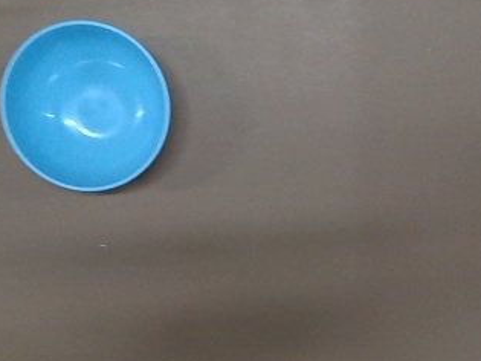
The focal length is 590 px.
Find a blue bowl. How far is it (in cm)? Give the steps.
Location: (84, 92)
Edge pixels: (22, 44), (145, 167)
Size in the image = sqrt((145 - 22)^2 + (167 - 44)^2) = 174 px
Actual size: about 13.8 cm
Distance = focal length * actual size / size in the image = 590 * 13.8 / 174 = 46.8 cm
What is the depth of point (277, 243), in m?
0.558
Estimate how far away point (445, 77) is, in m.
0.536
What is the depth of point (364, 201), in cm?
55.4
